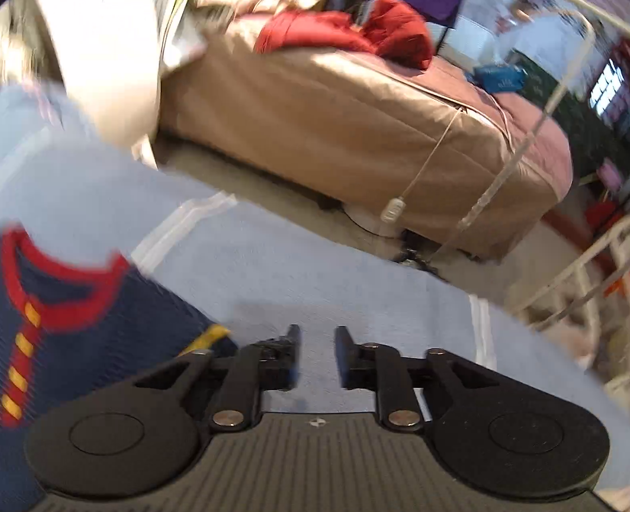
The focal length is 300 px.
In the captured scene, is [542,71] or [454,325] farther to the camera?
[542,71]

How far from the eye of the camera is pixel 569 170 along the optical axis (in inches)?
27.04

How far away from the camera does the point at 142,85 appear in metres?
0.660

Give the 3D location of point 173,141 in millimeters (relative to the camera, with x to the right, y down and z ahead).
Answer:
(-577, -464, 1051)

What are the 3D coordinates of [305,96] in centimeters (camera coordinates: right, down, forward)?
(-3.0, -44.8, 75.6)

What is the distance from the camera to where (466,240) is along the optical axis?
0.952 m

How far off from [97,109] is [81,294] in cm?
64.1

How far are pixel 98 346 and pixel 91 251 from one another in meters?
0.093

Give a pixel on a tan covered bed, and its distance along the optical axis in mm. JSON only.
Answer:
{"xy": [377, 129], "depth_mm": 752}

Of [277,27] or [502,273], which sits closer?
[277,27]

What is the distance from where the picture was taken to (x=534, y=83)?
193.2cm

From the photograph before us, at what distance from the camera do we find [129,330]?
181 millimetres

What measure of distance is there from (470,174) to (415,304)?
25.43 inches

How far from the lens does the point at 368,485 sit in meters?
0.037

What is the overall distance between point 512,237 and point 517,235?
0.89 inches

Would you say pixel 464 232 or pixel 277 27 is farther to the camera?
pixel 464 232

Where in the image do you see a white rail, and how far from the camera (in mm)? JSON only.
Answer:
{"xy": [574, 276], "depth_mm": 629}

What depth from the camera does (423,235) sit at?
3.193 ft

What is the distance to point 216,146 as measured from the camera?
0.996 meters
